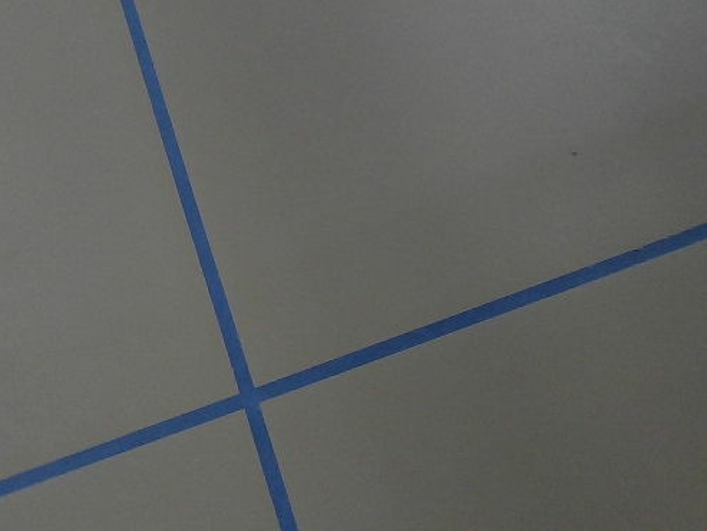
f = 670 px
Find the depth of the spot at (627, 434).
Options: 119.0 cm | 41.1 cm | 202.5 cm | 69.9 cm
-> 41.1 cm
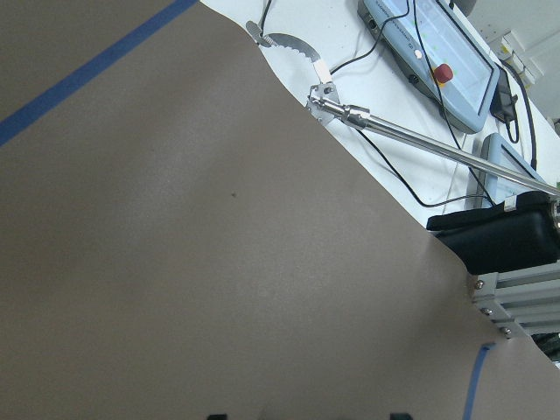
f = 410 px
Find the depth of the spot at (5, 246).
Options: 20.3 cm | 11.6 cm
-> 20.3 cm
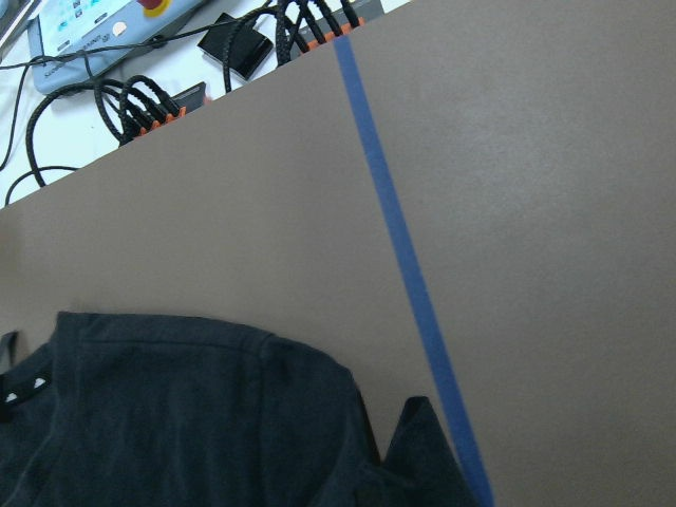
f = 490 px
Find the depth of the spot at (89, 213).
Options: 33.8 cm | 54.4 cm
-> 33.8 cm
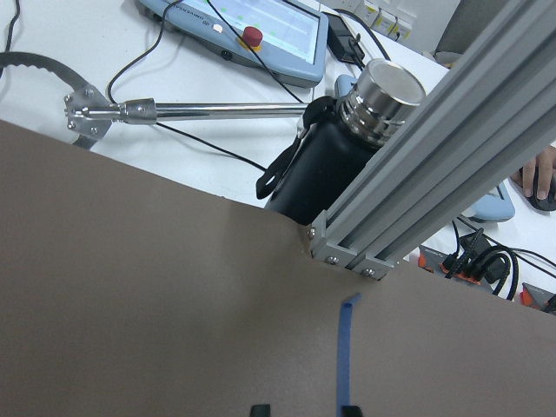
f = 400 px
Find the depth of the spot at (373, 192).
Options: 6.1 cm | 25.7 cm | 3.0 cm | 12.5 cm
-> 25.7 cm
